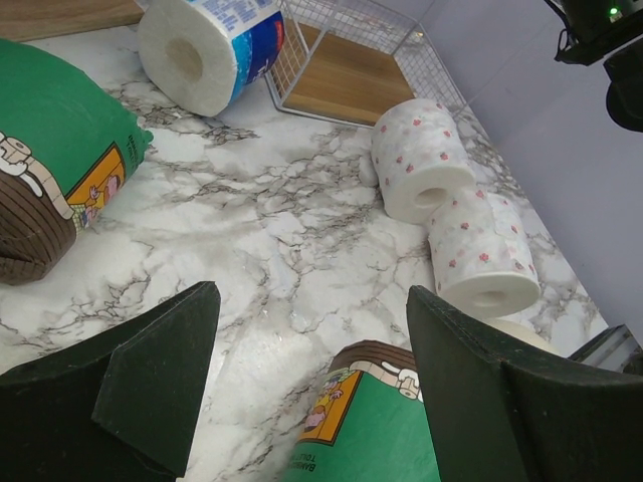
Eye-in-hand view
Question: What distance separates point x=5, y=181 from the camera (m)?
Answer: 0.198

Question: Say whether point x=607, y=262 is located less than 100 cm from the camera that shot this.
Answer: Yes.

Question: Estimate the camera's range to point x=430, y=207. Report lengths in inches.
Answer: 19.4

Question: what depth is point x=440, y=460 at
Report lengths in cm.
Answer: 11.2

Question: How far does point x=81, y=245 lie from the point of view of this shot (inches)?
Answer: 11.6

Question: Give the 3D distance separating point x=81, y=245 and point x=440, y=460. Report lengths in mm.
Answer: 291

